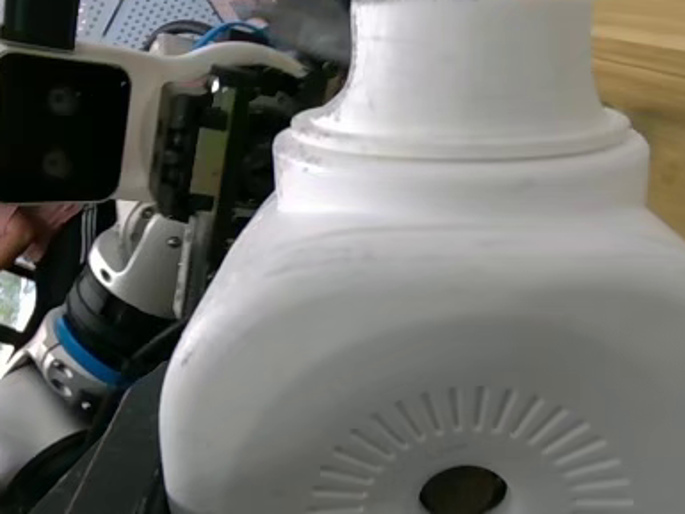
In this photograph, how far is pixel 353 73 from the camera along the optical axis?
0.218 ft

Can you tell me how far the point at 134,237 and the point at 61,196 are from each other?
0.358 feet

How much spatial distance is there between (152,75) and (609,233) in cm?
17.5

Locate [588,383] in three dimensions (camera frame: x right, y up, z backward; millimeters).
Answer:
(21, -11, -59)

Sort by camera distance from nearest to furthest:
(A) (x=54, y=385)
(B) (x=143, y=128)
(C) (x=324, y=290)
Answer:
1. (C) (x=324, y=290)
2. (B) (x=143, y=128)
3. (A) (x=54, y=385)

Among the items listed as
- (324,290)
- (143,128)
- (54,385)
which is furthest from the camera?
(54,385)

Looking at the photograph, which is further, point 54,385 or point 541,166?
point 54,385

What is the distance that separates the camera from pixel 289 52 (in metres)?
0.229

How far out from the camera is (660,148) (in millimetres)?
398

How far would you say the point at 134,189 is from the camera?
211 millimetres

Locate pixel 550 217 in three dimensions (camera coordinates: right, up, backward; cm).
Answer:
(1.8, 0.3, -6.0)

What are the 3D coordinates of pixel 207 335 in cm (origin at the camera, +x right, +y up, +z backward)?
(-1.2, -0.7, -6.1)

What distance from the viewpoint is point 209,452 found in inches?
2.40

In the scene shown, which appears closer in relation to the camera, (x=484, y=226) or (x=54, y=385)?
(x=484, y=226)

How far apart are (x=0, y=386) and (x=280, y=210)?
0.336 metres

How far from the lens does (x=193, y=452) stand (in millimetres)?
61

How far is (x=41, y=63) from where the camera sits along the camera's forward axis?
0.185m

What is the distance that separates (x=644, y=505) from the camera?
61 mm

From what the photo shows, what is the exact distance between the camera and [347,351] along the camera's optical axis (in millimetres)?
58

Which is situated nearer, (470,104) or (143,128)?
(470,104)

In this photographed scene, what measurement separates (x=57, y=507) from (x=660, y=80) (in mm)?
438

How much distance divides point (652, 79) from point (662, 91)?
0.015m

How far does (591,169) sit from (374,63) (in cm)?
2.2
